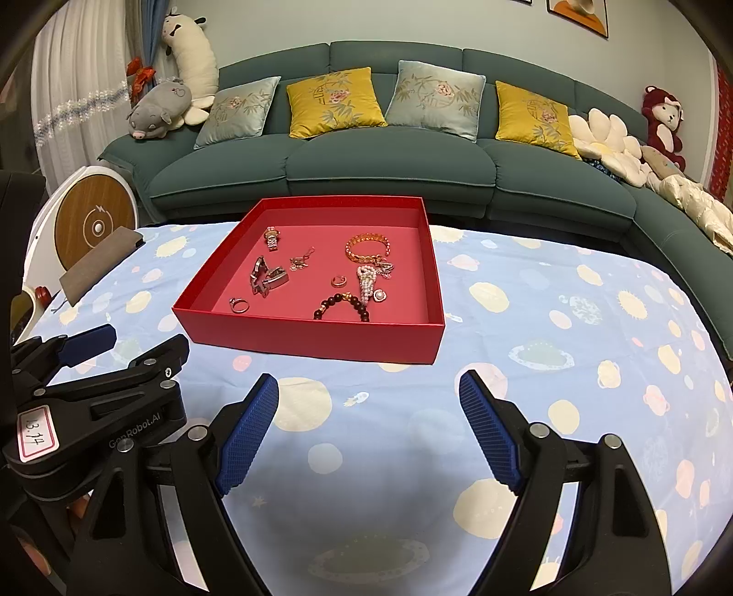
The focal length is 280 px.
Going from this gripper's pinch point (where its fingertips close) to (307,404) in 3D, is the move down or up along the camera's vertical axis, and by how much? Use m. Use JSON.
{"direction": "down", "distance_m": 0.047}

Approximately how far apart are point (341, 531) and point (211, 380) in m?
0.169

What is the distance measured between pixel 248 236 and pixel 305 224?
0.298 ft

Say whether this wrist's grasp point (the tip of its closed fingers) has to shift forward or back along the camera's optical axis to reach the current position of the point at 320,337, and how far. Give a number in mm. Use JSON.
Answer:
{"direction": "forward", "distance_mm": 88}

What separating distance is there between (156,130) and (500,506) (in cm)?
157.3

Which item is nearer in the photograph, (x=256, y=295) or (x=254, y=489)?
(x=254, y=489)

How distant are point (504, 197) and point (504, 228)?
0.647 ft

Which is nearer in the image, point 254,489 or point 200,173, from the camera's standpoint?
point 254,489

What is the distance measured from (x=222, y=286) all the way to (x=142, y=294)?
0.488ft

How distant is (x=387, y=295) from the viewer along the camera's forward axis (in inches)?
11.73

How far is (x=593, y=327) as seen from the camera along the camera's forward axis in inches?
9.92

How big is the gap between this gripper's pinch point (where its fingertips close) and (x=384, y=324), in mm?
74

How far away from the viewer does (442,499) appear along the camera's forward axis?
148 millimetres

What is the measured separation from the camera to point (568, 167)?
78.8 centimetres

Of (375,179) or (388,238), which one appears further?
(375,179)

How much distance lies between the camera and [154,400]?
7.8 centimetres

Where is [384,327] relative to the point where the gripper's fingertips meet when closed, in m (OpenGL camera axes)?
(0.011, 0.015, -0.073)

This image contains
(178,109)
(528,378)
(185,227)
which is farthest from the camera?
(178,109)

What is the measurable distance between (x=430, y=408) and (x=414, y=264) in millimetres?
183

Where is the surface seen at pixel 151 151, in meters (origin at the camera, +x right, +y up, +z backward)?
(-1.005, 0.680, -0.894)

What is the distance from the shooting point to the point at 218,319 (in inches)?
8.50

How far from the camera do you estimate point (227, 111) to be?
104.4 cm

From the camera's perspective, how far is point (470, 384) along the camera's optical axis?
0.096 meters

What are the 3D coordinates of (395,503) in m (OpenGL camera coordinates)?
(0.019, -0.136, -0.149)

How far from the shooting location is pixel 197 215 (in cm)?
104.3

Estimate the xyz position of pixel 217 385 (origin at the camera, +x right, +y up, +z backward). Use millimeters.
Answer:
(-132, -78, -216)

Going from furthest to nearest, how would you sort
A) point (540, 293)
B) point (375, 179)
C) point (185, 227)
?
point (375, 179) → point (185, 227) → point (540, 293)
